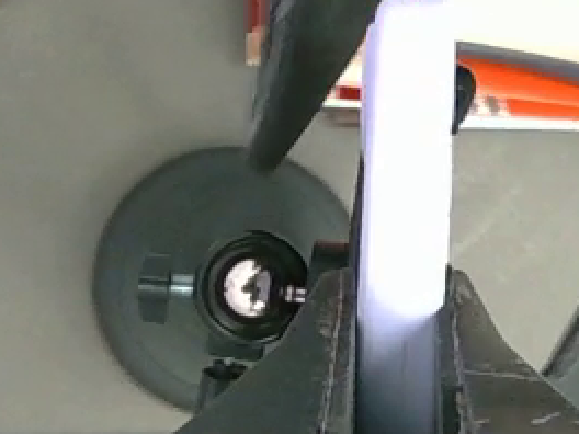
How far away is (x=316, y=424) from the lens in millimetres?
84

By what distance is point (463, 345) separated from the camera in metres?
0.106

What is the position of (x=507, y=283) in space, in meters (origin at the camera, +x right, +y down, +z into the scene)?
(0.104, 0.032, 0.400)

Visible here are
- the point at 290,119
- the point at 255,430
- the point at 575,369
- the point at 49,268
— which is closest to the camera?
the point at 255,430

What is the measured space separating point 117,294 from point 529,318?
18.9 cm

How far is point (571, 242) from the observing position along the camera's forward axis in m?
0.409

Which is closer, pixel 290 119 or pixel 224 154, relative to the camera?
pixel 290 119

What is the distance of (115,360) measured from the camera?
0.365 m

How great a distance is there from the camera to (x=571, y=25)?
0.413 meters

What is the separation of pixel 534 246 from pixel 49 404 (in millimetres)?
226

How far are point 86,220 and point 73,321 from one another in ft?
0.135

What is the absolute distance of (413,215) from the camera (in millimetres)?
121

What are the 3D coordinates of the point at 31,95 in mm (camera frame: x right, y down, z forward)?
(-105, -50, 365)

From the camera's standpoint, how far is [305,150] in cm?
38.5

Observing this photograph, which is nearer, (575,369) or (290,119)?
(290,119)

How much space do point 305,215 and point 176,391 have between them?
0.090 metres

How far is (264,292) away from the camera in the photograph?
0.197 meters

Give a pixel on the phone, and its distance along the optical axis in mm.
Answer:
(406, 202), 121 mm
